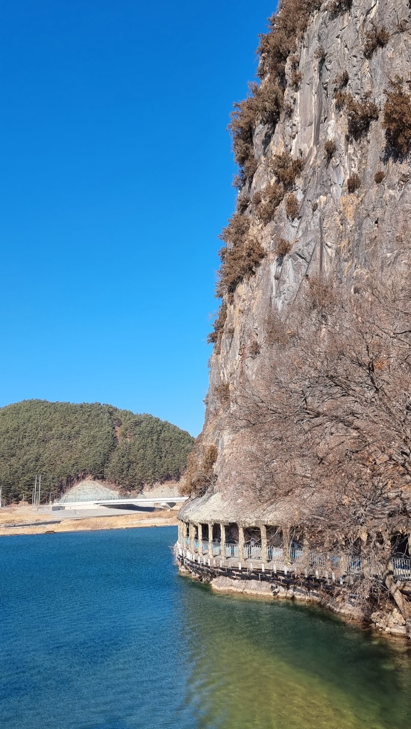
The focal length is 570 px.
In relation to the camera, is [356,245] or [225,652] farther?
[356,245]

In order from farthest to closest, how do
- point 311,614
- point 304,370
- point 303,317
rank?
point 303,317, point 311,614, point 304,370

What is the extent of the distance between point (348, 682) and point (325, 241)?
31362 mm

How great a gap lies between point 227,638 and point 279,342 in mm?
22338

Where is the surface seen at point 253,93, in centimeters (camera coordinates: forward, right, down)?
(5863, 497, -2804)

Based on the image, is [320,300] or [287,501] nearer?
[287,501]

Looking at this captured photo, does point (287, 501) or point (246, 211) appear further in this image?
point (246, 211)

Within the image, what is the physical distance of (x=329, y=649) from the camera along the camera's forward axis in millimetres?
20815

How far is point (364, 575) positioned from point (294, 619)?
24.0 ft

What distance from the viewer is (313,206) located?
44.2 m

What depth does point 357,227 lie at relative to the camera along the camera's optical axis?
38.6m

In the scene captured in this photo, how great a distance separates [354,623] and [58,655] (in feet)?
39.9

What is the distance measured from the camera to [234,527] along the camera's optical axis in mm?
42996

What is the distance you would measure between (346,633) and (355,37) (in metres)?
41.4

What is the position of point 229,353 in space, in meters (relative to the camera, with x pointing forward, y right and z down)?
(53.42, 2.27, -1.02)

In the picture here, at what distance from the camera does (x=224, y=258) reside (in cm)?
5768

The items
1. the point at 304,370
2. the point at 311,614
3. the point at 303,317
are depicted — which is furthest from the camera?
the point at 303,317

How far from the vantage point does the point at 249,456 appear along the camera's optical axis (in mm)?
34458

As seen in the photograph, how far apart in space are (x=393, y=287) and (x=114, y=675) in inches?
701

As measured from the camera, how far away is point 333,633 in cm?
2299

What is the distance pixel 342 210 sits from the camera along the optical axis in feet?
134

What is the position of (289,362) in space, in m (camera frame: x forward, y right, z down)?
(27.07, 3.98, -0.11)

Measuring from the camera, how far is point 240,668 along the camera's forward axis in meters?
19.4
